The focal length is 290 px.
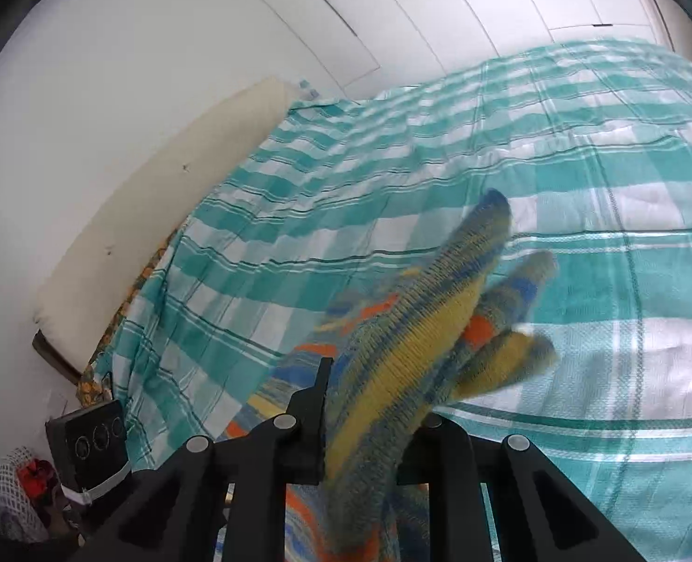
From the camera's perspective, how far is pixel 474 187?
0.342 m

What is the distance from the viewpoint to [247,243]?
28.87 inches

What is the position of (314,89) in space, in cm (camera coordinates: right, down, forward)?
(-21.7, -127.4, 159.7)

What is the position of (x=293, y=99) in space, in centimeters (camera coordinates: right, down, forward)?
(-28.3, -95.8, 127.4)

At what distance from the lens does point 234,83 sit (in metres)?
1.162

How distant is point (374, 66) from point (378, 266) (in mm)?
1895

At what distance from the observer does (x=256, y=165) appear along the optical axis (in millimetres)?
925

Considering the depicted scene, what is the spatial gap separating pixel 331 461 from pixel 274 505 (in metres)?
0.026

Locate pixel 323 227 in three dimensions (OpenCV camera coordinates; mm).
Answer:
(-44, -105, 549)

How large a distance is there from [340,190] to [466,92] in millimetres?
495

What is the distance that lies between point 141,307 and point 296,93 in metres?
1.390

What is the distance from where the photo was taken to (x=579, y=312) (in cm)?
16.1

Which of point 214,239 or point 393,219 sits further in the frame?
point 214,239

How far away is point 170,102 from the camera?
36.93 inches

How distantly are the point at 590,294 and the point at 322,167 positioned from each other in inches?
32.91

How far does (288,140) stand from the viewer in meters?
1.034

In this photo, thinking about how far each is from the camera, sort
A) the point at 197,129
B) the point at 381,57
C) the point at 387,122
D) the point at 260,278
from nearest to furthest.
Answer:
the point at 260,278 → the point at 387,122 → the point at 197,129 → the point at 381,57

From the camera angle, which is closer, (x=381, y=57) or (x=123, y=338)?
(x=123, y=338)

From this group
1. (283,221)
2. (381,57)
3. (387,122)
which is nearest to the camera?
(283,221)

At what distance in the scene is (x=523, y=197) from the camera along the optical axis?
10.66 inches

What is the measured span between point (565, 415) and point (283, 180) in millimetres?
920

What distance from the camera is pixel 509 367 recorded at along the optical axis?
0.096 m
